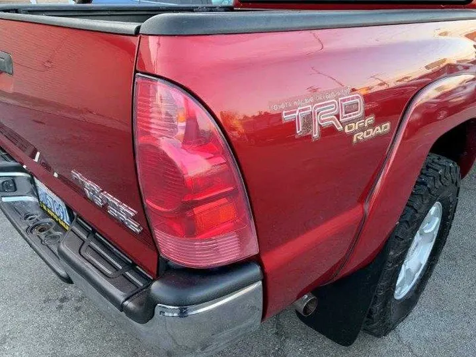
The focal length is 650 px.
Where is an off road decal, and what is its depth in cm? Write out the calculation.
Position in the image: (330, 115)
Edges: (270, 106), (389, 123)
Apparent span = √((389 − 270)² + (123 − 106)²) = 120 px
Real span ≈ 28.4 cm
Depth = focal length × real span ÷ apparent span = 650 × 28.4 ÷ 120 = 153.8 cm
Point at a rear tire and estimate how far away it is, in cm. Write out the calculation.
Position in the image: (402, 241)
Edges: (378, 335), (448, 159)
Apparent span = √((448 − 378)² + (335 − 159)²) = 189 px
Real span ≈ 57.9 cm
Depth = focal length × real span ÷ apparent span = 650 × 57.9 ÷ 189 = 199.1 cm
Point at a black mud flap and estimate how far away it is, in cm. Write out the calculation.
Position in the image: (346, 303)
Edges: (322, 333), (387, 244)
Apparent span = √((387 − 322)² + (333 − 244)²) = 110 px
Real span ≈ 33.1 cm
Depth = focal length × real span ÷ apparent span = 650 × 33.1 ÷ 110 = 195.6 cm
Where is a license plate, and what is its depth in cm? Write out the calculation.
Position in the image: (53, 205)
Edges: (34, 179), (69, 227)
Apparent span = √((69 − 34)² + (227 − 179)²) = 59 px
Real span ≈ 18.0 cm
Depth = focal length × real span ÷ apparent span = 650 × 18.0 ÷ 59 = 198.3 cm
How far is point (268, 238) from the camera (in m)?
1.533
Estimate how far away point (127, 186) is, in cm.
153.9
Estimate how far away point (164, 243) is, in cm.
150.7
